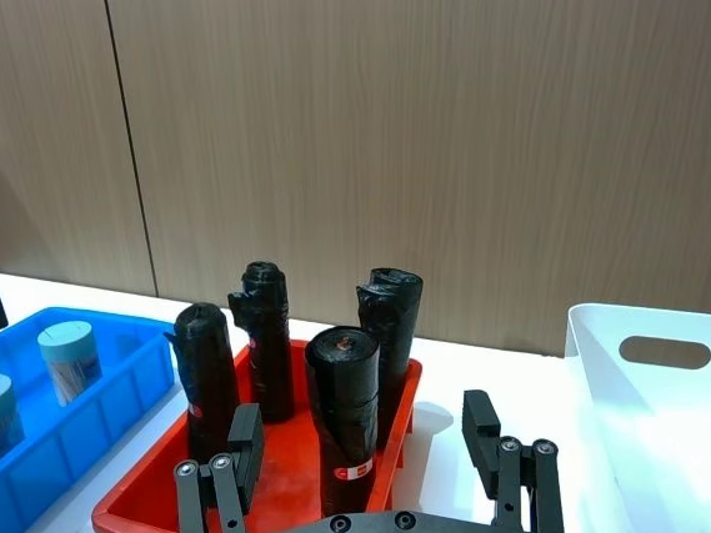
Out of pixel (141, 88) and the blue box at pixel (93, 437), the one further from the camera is pixel (141, 88).
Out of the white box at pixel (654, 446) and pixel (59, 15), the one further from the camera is pixel (59, 15).
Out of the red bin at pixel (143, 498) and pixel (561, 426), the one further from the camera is pixel (561, 426).
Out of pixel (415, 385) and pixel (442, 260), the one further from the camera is pixel (442, 260).
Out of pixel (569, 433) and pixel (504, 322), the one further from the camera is pixel (504, 322).
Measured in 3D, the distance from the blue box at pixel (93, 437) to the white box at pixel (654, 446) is 0.52 m.
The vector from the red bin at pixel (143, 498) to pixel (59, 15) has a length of 0.63 m.
